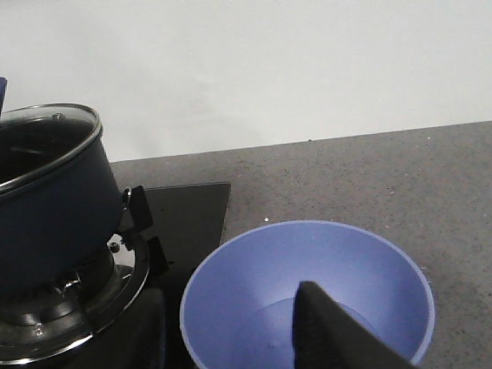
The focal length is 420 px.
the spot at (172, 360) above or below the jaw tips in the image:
Below
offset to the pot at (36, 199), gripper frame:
Left by 13.0 cm, then down by 3.2 cm, then forward by 17.7 cm
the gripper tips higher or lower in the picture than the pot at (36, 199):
Lower
